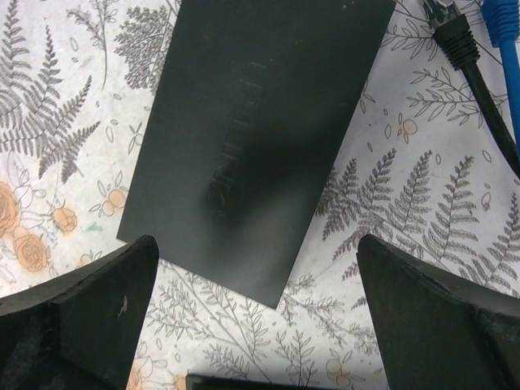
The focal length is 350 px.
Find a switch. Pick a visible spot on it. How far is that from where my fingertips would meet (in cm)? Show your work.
Where the fingertips would meet: pixel (257, 242), depth ~ 14.9 cm
Switch: pixel (261, 138), depth ~ 17.4 cm
Ahead = object depth - fingertip depth = 17.4 - 14.9 = 2.5 cm
Right of the fingertips ~ 0.2 cm
Down from the fingertips ~ -4.8 cm
Total distance = sqrt(ahead**2 + right**2 + down**2) = sqrt(2.5**2 + 0.2**2 + (-4.8)**2) = 5.4 cm
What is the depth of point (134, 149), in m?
0.218
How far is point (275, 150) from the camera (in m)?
0.174
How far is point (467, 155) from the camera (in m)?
0.178
